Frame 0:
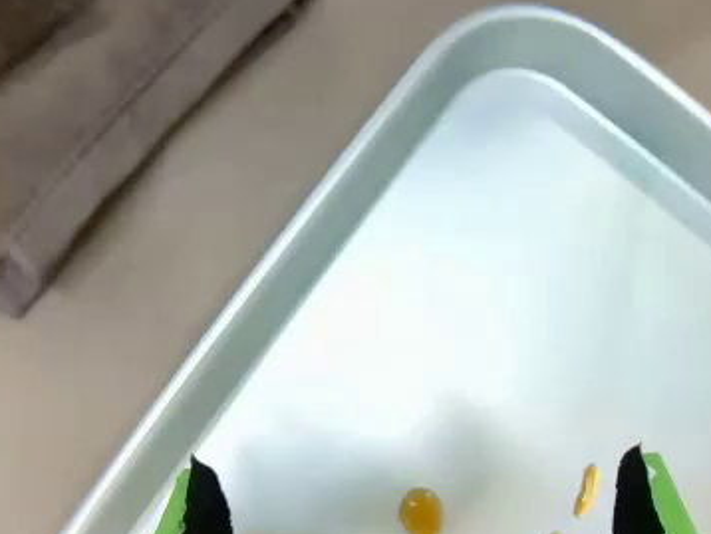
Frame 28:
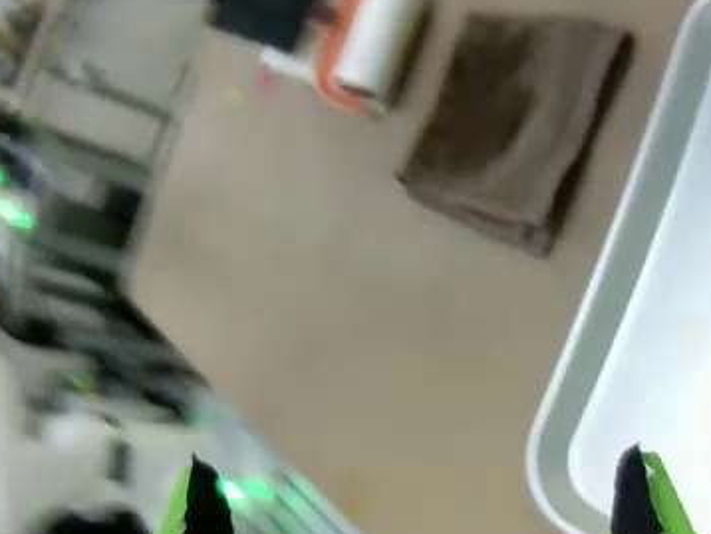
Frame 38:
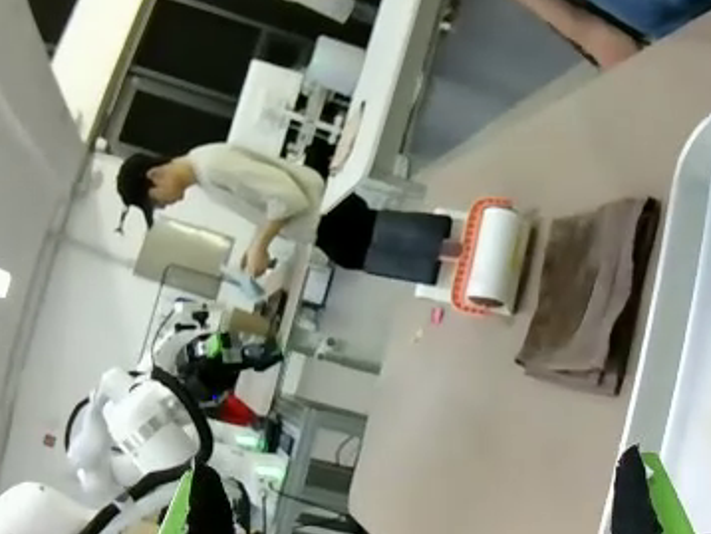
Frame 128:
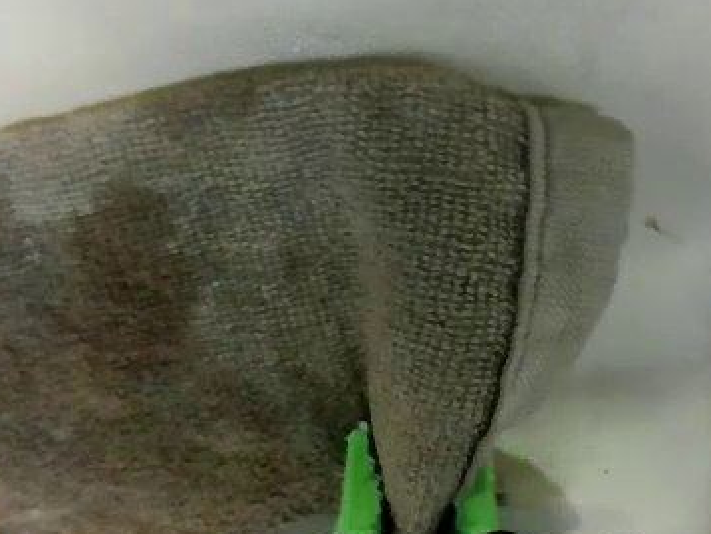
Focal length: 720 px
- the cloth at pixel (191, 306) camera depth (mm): 132
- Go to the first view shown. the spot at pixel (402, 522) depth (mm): 242
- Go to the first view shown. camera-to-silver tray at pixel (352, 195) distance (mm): 242
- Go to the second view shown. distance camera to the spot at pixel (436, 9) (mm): 632
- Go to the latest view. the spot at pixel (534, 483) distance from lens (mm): 164
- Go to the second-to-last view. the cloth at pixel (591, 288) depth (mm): 626
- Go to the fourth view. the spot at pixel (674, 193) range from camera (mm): 134
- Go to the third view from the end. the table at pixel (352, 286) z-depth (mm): 635
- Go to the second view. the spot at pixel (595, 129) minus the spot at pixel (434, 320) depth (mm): -76
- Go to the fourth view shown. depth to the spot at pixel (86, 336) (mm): 137
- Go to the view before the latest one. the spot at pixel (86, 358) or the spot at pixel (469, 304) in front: spot at pixel (469, 304)
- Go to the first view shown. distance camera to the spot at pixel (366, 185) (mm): 247
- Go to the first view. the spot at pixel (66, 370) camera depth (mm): 242
